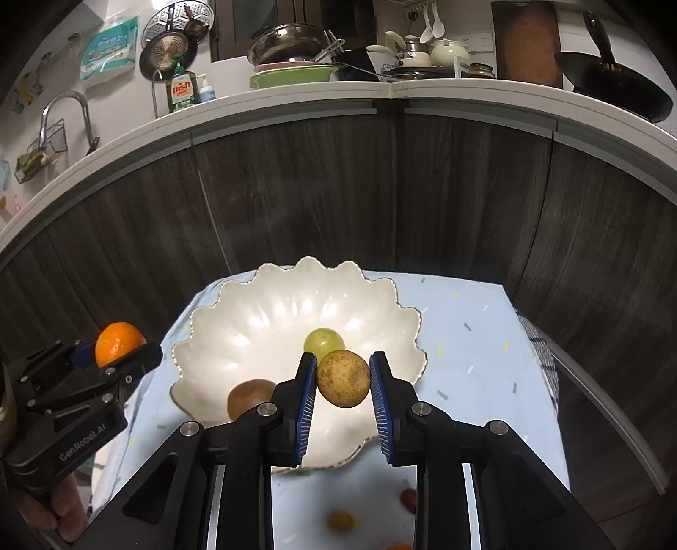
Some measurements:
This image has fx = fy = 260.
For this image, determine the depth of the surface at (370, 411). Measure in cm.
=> 24.3 centimeters
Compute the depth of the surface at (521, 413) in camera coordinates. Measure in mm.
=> 220 millimeters
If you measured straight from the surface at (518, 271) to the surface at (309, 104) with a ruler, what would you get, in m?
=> 0.501 meters
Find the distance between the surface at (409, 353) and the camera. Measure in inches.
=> 10.1 inches
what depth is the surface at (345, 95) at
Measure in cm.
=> 41.8 centimeters
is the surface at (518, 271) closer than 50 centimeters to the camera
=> Yes
